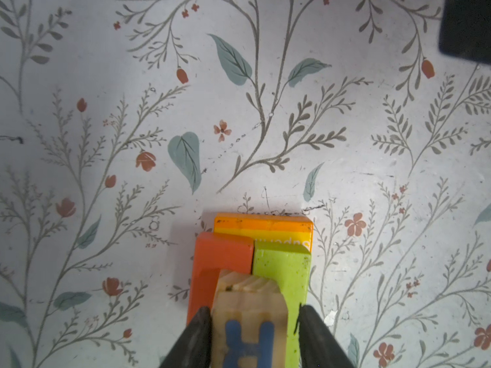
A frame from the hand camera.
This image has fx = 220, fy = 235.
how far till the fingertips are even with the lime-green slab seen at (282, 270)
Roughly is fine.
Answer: 2 cm
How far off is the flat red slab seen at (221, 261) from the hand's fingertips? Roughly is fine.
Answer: 3 cm
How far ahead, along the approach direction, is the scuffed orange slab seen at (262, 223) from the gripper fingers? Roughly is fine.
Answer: 4 cm
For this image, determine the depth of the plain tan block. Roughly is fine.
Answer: 10 cm
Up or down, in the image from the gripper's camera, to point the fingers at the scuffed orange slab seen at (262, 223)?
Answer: up
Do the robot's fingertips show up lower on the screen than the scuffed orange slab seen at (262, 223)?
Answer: yes
